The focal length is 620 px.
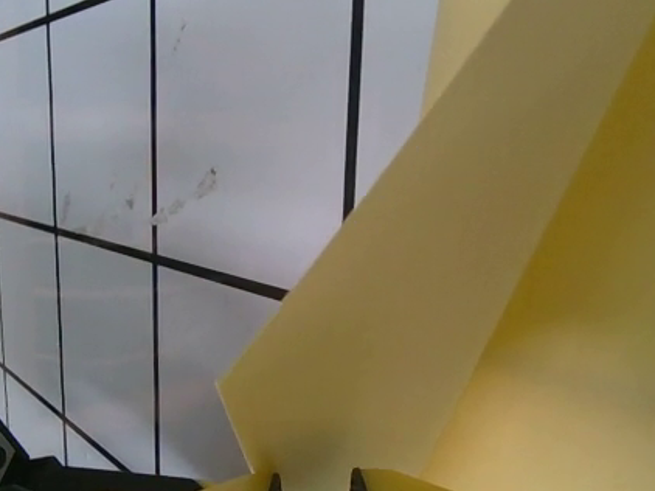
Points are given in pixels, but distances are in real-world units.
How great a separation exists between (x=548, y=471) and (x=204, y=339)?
125 mm

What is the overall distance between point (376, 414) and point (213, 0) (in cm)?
14.4

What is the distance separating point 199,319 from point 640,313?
5.71 inches

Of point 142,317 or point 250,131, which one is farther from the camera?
point 142,317

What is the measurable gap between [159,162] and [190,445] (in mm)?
105

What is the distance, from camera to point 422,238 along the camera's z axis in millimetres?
98

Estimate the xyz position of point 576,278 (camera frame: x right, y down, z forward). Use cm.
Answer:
(4.7, 0.6, 11.7)

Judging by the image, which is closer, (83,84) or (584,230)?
(584,230)

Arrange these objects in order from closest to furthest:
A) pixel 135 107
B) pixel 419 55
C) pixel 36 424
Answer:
pixel 419 55, pixel 135 107, pixel 36 424

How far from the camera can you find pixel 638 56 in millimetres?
107

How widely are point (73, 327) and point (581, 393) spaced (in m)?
0.249

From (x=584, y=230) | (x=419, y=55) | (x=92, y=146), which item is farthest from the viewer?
(x=92, y=146)

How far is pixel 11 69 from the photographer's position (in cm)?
33.0

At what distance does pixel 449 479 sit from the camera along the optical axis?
140mm

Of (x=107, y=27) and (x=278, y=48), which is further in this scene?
(x=107, y=27)

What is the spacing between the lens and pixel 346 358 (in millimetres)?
102

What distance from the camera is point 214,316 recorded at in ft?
0.674

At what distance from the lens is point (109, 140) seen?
25.1 centimetres

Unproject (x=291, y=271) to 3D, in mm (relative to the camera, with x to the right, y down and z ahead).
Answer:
(-11, 7, 176)

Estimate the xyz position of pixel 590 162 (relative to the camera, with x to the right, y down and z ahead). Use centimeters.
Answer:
(4.8, -1.5, 11.3)

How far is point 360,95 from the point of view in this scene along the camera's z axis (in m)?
0.153

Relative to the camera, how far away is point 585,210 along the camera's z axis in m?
0.115

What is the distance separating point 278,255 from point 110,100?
11.8 centimetres
